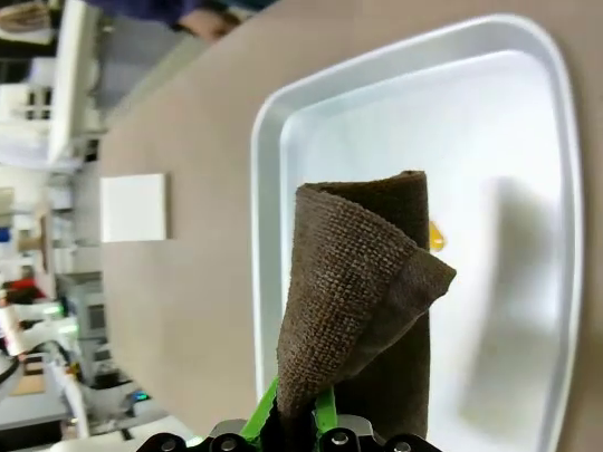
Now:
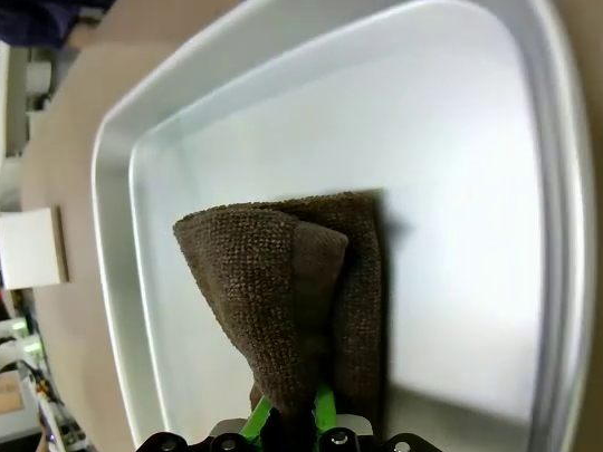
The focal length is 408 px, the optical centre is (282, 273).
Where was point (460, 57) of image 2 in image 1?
[524, 83]
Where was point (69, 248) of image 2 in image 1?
[178, 209]
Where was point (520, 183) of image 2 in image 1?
[550, 139]
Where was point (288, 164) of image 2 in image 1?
[428, 131]
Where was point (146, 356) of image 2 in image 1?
[278, 277]
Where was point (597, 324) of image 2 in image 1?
[589, 201]
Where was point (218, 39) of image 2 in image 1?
[390, 56]
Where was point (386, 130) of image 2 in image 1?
[487, 115]
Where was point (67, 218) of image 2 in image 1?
[178, 184]
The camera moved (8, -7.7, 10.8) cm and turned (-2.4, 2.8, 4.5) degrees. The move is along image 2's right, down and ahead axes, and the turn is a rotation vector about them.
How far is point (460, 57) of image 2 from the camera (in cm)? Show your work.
In image 1: (524, 83)
Lens distortion: too large to triangulate
Estimated depth ~ 9.8 cm
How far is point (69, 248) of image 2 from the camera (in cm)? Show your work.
In image 1: (178, 209)
Lens distortion: too large to triangulate
Estimated depth ~ 48.2 cm
